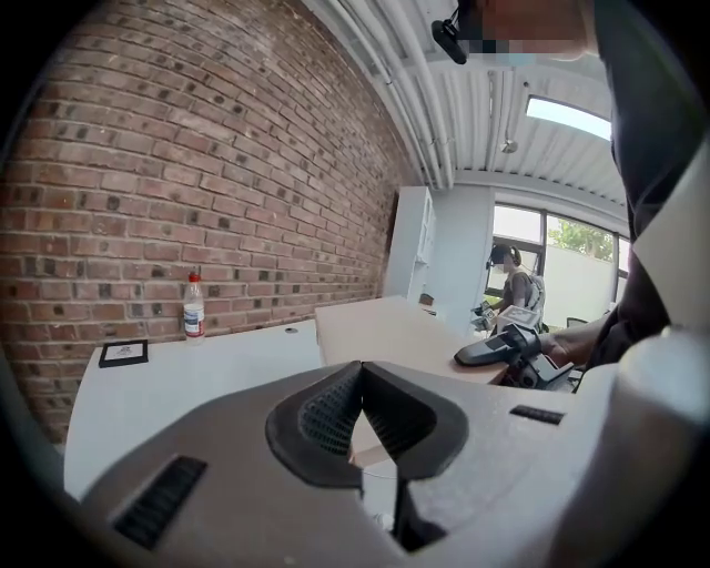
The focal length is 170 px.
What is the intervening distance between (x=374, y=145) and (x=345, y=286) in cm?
111.0

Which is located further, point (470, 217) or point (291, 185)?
point (470, 217)

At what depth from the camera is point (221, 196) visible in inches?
16.95

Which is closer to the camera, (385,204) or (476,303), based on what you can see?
(385,204)

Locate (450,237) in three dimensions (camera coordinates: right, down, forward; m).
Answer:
(1.401, -0.668, 2.283)

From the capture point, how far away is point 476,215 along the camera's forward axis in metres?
2.127

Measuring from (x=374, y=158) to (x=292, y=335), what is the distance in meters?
1.334

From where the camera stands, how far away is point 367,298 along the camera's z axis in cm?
147.6

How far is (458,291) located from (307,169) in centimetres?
242.2

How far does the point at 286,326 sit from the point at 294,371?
0.327 meters

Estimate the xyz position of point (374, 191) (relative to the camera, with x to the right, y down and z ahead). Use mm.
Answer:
(131, -714, 1213)

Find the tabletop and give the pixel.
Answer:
(166, 383)

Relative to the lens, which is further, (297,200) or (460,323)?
(460,323)

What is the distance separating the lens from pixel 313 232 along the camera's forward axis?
0.817 m

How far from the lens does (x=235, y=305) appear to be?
557mm

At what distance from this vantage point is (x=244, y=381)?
35.6 cm

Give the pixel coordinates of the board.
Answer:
(382,330)

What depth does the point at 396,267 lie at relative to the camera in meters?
1.490

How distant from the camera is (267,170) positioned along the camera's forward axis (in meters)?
0.538
